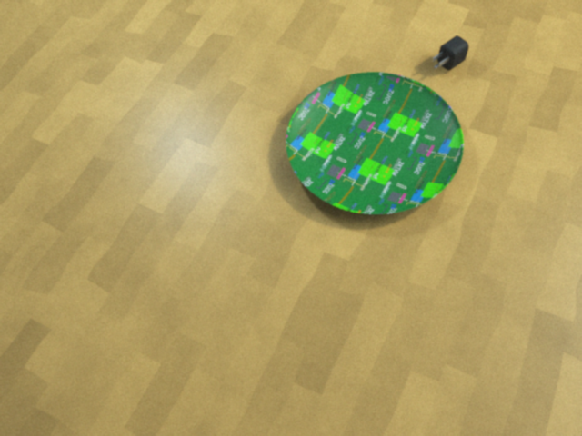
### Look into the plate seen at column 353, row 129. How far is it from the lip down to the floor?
1.8 centimetres

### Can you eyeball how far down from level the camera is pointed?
61°

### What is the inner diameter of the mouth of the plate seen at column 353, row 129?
22.7 centimetres

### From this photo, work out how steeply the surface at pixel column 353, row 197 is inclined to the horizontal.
21°

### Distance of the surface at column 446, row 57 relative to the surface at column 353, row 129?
17.4 centimetres

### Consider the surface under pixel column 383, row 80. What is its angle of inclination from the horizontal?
30°

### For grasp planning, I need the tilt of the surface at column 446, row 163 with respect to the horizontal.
25°

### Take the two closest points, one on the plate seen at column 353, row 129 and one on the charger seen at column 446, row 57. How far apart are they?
4.2 centimetres

